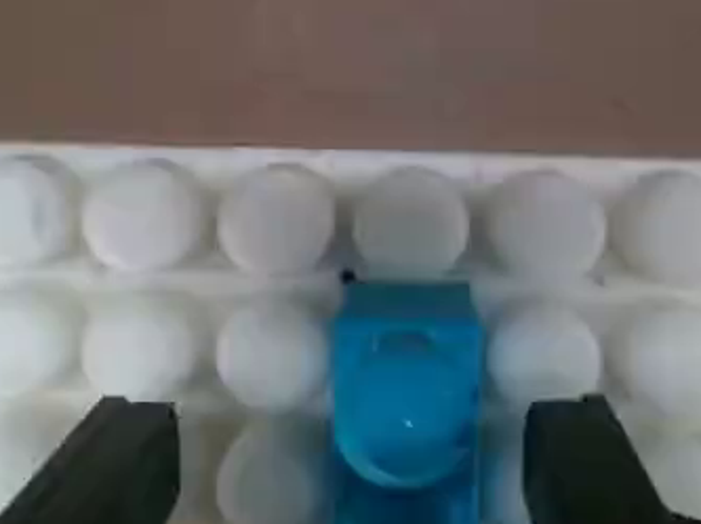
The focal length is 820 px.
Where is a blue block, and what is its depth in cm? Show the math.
Pixel: (405, 337)
Edge pixels: (331, 467), (476, 470)
Apparent size = sqrt((476 - 331)^2 + (470 - 467)^2) = 145 px
Physical size: about 3.0 cm
Distance = focal length * physical size / apparent size = 820 * 3.0 / 145 = 17.0 cm
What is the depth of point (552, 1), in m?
0.222
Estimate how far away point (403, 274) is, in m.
0.190
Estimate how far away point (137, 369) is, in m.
0.190
